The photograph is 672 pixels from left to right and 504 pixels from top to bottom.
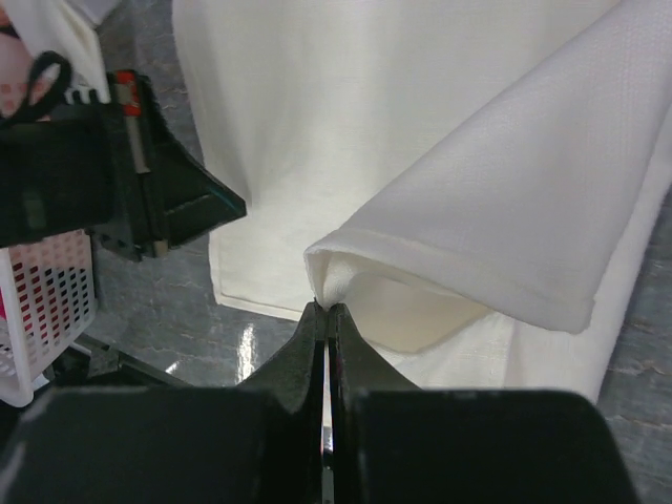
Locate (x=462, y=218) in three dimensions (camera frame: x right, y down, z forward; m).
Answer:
(0.052, -0.014, 0.165)

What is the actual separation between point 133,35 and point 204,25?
6.9 centimetres

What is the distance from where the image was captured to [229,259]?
0.35 metres

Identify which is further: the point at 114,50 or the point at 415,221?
the point at 114,50

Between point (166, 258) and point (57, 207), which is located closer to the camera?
point (57, 207)

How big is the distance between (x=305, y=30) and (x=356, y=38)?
3.5 centimetres

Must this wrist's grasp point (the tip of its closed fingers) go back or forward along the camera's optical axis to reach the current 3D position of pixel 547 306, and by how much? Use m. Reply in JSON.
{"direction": "forward", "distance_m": 0.025}

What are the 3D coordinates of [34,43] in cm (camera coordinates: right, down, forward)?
(-15.4, -10.8, 20.9)

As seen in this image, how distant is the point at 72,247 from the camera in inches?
15.32

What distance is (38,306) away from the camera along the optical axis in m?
0.36

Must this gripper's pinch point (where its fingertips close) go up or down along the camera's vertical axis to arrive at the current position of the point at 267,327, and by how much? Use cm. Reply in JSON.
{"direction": "down", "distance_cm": 4.4}

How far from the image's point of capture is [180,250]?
0.37 metres

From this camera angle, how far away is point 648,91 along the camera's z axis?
0.17 metres

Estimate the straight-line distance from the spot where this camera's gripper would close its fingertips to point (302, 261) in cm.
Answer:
17.4

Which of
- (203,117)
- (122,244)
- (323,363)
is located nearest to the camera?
(323,363)

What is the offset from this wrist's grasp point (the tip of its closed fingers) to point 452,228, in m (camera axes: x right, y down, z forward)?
(0.049, -0.031, 0.017)

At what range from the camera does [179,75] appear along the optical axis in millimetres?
308

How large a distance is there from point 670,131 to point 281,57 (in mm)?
221

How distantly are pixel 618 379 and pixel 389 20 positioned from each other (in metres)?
0.26

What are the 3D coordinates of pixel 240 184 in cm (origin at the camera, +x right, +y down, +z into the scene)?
(-7.3, -5.4, 32.0)

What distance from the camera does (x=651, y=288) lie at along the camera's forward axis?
228mm

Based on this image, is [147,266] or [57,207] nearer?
[57,207]

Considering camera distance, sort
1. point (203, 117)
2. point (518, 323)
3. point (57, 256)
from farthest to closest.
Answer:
1. point (57, 256)
2. point (203, 117)
3. point (518, 323)

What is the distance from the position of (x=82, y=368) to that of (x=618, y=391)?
1.798 ft

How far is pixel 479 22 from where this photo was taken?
0.22m

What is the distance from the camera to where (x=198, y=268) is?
14.64 inches

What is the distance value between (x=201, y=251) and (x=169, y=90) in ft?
0.44
